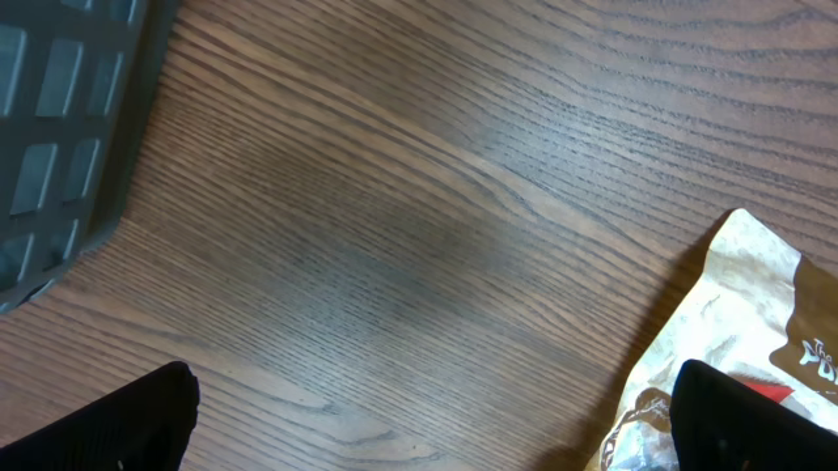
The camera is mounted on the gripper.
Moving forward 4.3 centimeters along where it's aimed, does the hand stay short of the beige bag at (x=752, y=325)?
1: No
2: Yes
2
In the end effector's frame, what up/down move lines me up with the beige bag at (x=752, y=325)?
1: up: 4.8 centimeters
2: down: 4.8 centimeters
2
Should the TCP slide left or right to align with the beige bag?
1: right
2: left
1
